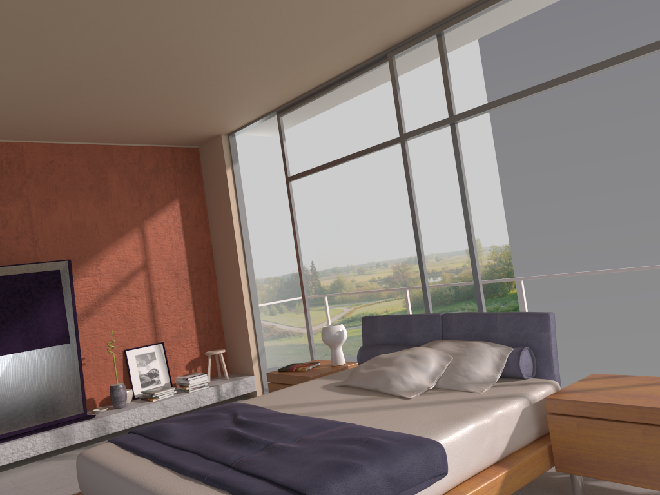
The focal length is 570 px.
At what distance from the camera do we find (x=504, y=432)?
291 centimetres

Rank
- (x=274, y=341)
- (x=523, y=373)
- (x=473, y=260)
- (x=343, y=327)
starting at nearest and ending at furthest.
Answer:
(x=523, y=373)
(x=473, y=260)
(x=343, y=327)
(x=274, y=341)

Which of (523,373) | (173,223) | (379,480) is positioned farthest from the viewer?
(173,223)

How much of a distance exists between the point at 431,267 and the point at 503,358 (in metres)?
20.5

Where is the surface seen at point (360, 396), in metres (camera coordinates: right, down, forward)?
(0.19, 0.94, 3.62)

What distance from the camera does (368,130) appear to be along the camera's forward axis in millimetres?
23920

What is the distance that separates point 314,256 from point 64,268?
18136 mm

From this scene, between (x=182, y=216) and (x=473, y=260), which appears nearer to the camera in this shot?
(x=473, y=260)

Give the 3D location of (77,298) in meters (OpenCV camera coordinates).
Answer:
(-2.69, 0.55, 6.10)

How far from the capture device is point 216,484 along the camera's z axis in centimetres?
236

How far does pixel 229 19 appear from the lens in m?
3.86

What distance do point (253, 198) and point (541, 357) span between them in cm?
2093

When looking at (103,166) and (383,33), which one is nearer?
(383,33)

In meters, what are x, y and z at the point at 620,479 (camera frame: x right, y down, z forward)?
(1.39, 1.11, 2.74)

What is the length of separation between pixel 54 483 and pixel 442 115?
2189 cm

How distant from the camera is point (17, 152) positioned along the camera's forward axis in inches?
232

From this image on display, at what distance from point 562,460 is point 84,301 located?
502 centimetres

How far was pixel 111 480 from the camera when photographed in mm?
2773

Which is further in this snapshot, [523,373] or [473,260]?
[473,260]

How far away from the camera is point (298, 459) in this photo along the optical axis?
2470 millimetres

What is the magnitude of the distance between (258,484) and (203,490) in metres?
0.25

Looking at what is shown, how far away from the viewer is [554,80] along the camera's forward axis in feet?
12.3

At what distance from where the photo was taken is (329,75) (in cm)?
527
